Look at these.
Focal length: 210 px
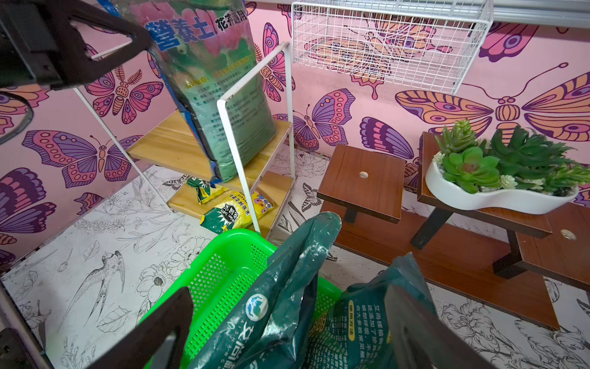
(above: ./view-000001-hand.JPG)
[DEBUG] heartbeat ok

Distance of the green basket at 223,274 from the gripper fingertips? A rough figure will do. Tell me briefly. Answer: 40 cm away.
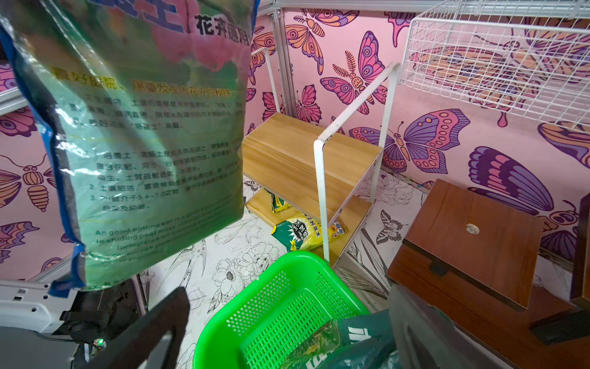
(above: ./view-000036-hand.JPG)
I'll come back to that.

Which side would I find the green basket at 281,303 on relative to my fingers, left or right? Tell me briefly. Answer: Easy: left.
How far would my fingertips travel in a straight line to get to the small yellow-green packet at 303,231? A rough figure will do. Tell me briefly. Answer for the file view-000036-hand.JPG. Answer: 39 cm.
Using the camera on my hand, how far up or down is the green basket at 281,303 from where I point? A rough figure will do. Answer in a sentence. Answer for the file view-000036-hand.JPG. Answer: Nudge it 33 cm down.
